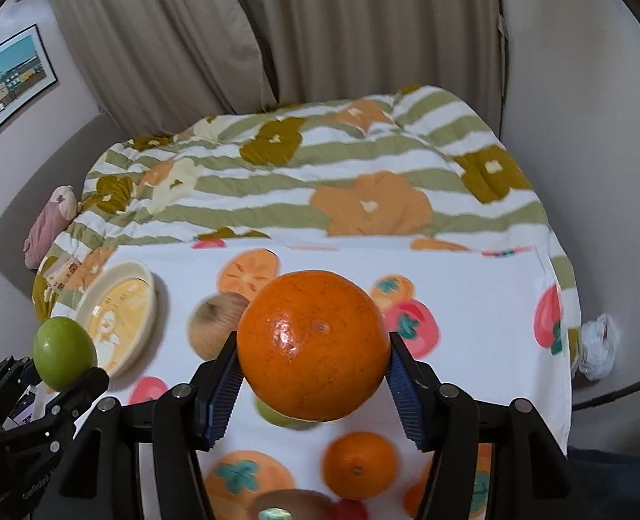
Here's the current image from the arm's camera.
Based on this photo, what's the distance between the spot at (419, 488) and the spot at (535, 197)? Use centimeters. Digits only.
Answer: 61.4
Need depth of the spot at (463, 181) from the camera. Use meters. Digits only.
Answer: 0.589
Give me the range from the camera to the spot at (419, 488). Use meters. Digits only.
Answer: 0.150
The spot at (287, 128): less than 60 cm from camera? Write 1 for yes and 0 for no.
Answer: 0
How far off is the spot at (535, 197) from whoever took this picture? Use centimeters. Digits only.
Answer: 46.2
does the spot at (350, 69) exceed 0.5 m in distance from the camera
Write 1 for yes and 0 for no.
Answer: 1
